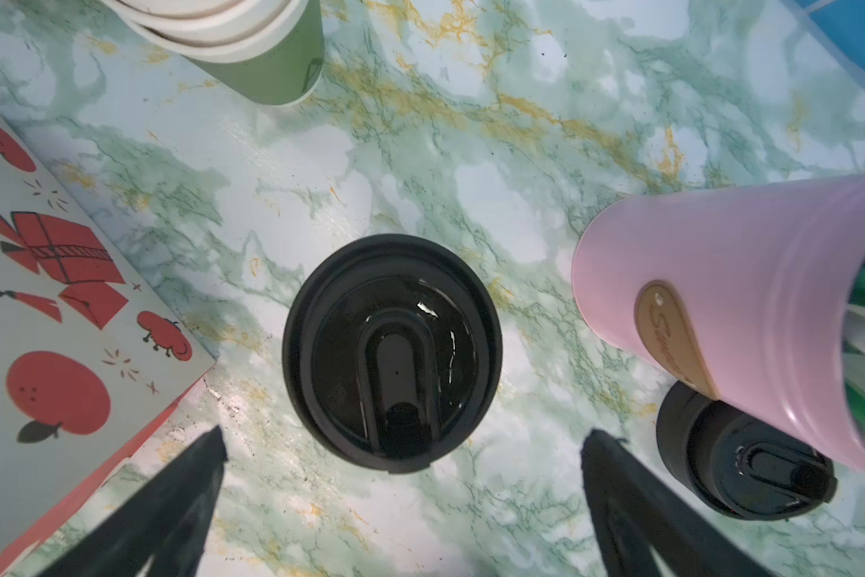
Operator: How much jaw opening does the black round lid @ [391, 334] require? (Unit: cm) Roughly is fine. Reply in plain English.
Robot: The estimated width of the black round lid @ [391, 334] is 8 centimetres.
